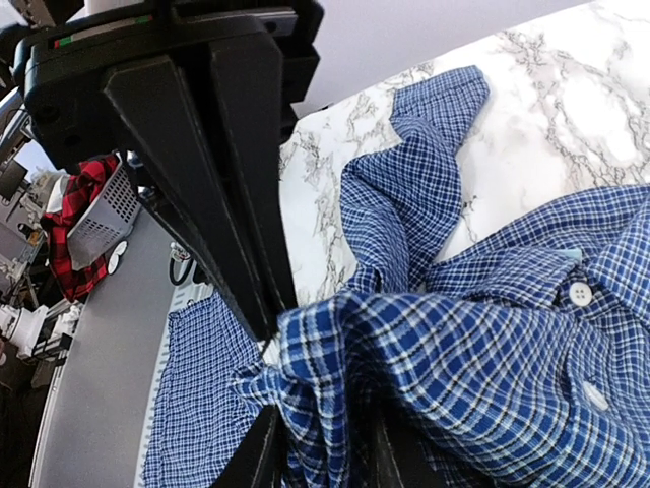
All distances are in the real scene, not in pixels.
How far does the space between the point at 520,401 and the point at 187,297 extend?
14.69 inches

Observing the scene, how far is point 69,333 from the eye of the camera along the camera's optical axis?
593mm

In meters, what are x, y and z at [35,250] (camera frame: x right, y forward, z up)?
(-2.439, 2.356, -0.073)

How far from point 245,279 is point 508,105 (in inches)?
12.12

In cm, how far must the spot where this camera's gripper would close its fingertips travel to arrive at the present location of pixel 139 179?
9.4

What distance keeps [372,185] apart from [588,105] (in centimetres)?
20.9

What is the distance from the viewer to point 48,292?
7.981 ft

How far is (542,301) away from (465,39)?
42.2 cm

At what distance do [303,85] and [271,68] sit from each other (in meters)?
0.046

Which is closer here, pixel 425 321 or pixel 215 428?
pixel 425 321

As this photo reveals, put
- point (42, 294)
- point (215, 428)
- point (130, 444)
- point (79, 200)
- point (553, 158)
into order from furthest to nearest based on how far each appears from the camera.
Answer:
1. point (42, 294)
2. point (79, 200)
3. point (130, 444)
4. point (215, 428)
5. point (553, 158)

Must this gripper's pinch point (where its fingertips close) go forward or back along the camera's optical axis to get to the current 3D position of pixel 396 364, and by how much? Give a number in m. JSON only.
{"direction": "back", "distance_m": 0.023}

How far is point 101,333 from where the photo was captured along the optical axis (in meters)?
0.496

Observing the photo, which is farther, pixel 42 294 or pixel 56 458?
pixel 42 294

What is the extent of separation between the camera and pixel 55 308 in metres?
0.700

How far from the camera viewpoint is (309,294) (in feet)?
0.942

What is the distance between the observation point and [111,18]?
71 millimetres

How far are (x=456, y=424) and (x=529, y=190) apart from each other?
21.0 cm

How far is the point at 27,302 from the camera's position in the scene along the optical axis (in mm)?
2080

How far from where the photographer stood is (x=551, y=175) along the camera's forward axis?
21.5 cm

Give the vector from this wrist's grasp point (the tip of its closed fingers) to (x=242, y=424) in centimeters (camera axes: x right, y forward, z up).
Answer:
(-5.6, 13.9, -8.3)

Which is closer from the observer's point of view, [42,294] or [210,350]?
[210,350]

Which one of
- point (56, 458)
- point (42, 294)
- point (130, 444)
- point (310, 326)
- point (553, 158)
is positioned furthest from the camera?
point (42, 294)

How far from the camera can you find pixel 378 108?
0.392m

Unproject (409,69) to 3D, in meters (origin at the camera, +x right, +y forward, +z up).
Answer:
(0.121, 0.408, 0.224)

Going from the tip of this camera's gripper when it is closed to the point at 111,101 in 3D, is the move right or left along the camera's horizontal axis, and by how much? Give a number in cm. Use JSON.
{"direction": "left", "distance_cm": 4.8}

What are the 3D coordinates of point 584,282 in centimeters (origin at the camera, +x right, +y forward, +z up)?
(12.6, 13.1, -1.9)
